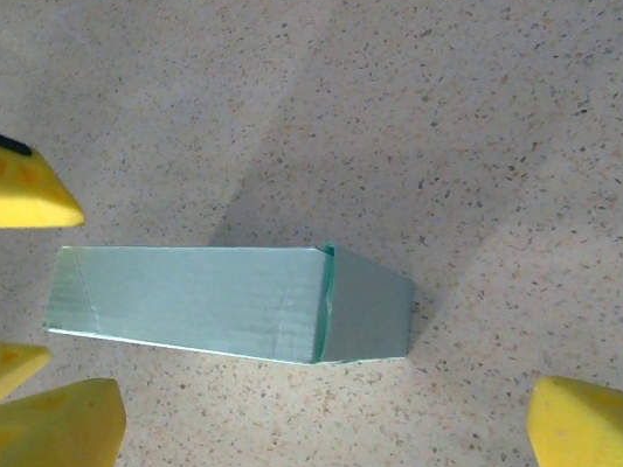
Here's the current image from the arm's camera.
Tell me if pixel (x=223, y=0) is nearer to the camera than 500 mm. yes
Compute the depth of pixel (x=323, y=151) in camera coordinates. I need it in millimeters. Its depth is about 291 mm.
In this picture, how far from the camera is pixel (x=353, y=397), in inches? Approximately 9.7 in.
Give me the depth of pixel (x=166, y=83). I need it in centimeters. Maybe 37.7 cm.
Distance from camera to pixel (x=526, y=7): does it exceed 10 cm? yes
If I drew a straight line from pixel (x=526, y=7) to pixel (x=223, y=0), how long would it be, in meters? Around 0.232 m, point to point.
